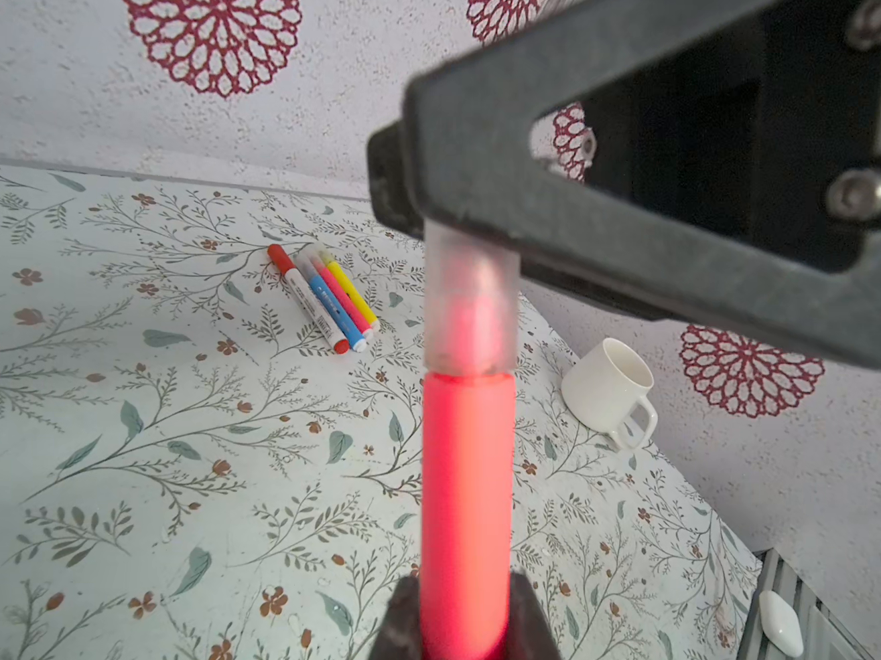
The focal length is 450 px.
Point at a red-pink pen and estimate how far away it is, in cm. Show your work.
Position in the image: (461, 638)
Endpoints: (423, 484), (511, 485)
Size in the image = √((511 - 423)² + (485 - 484)²) = 88 px
True size ≈ 1.4 cm
Depth = focal length · true size / size in the image = 450 · 1.4 / 88 = 7.2 cm
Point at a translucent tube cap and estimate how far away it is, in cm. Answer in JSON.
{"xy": [466, 284], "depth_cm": 6.6}
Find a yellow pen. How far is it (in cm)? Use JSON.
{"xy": [319, 248], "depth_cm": 53.5}
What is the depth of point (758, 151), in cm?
7.6
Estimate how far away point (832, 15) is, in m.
0.07
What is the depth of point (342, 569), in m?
0.32
